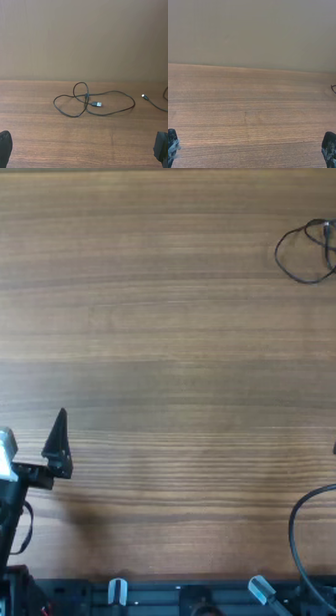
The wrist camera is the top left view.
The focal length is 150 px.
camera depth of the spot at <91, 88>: 57 cm
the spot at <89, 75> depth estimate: 64 cm
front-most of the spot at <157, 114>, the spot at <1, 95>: the spot at <157, 114>
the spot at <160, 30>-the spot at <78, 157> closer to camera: the spot at <78, 157>
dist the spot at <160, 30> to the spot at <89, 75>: 32 cm
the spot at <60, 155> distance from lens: 31 cm
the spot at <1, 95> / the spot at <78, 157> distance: 37 cm
